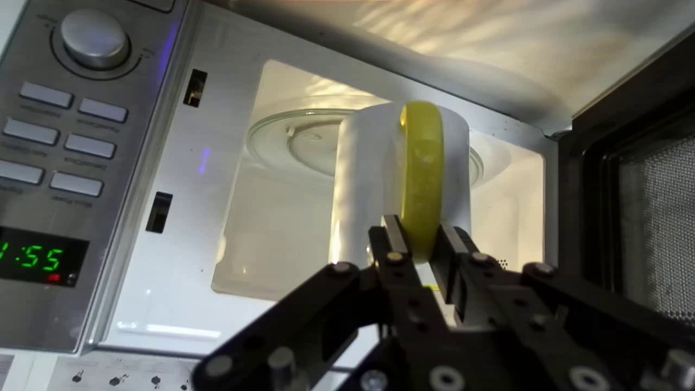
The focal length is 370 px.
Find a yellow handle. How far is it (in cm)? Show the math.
Pixel: (421, 117)
Opposite edges: (421, 101), (421, 262)
Apparent span = 262 - 101 = 161 px
Real span: about 7.2 cm
Depth = focal length * real span / apparent span = 370 * 7.2 / 161 = 16.5 cm
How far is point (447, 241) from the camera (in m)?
0.144
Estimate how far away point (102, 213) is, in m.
0.198
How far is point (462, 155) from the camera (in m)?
0.186
